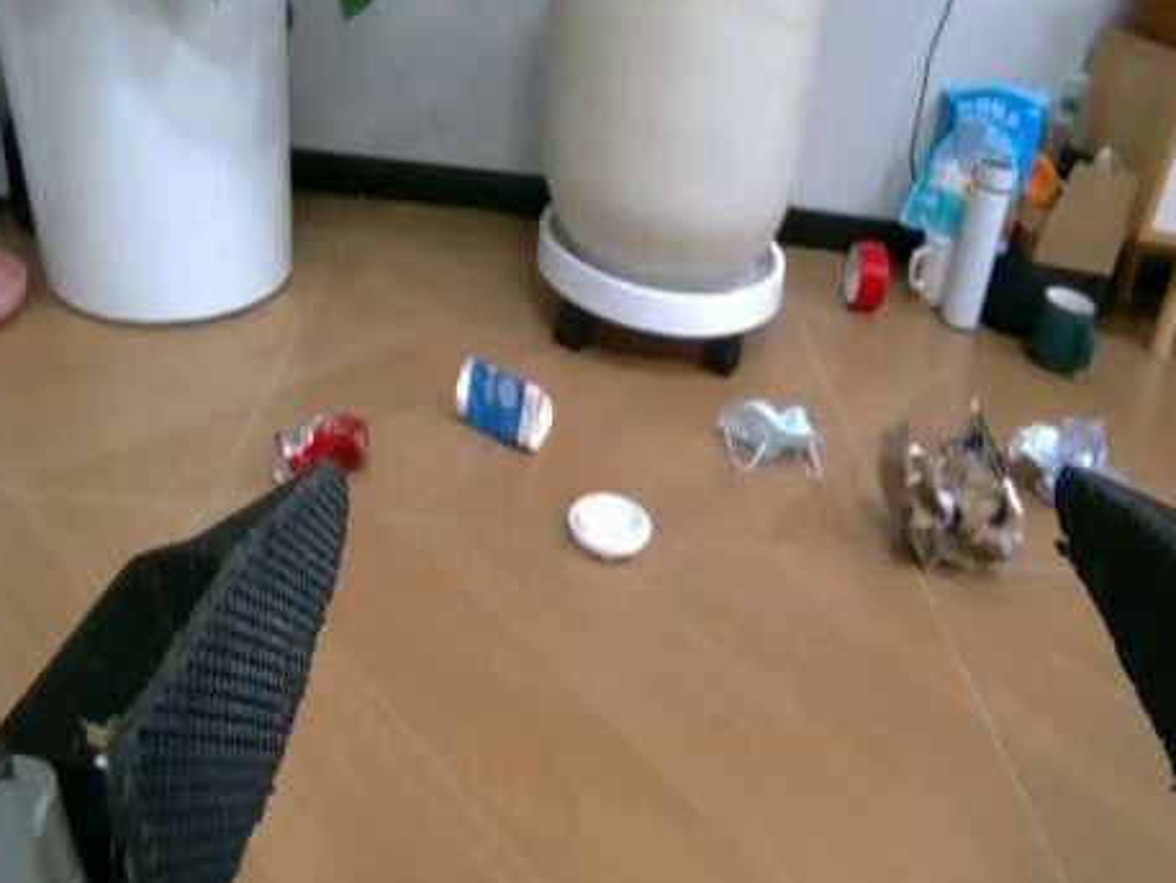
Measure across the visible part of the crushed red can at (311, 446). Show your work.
Actual span ≈ 10.4 cm
Opposite edges: (276, 452), (368, 438)
Span in the image = √((368 - 276)² + (452 - 438)²) = 93 px
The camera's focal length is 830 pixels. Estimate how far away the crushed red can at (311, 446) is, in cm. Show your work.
Distance = focal length · actual span / span in the image = 830 · 10.4 / 93 = 92.8 cm
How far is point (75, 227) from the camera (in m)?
1.123
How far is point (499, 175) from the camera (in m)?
1.650
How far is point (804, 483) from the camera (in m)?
1.097
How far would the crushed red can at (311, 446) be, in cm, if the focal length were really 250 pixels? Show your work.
Distance = focal length · actual span / span in the image = 250 · 10.4 / 93 = 28.0 cm
